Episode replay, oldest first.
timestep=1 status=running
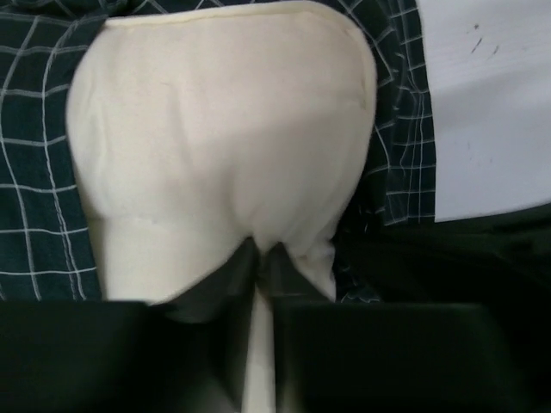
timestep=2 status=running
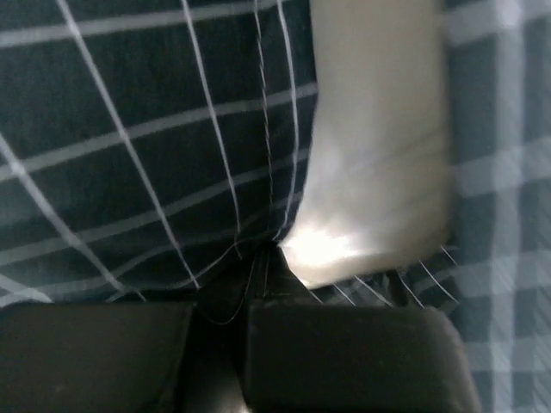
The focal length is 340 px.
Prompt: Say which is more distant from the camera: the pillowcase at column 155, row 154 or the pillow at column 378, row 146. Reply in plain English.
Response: The pillow lies farther out.

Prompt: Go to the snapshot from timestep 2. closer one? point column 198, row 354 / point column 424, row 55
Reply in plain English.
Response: Point column 198, row 354 is nearer the lens.

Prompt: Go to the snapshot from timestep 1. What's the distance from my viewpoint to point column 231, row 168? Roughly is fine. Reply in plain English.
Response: I'd estimate 0.12 meters.

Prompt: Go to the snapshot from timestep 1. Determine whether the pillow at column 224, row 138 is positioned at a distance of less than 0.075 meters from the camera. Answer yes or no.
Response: No.

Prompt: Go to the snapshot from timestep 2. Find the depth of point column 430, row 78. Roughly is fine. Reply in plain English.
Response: 0.11 meters from the camera.

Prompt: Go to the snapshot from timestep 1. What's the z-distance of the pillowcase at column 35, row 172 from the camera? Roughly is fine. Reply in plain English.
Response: The depth is 0.13 meters.

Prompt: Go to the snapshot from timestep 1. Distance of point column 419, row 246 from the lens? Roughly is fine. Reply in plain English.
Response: It's 0.12 meters away.

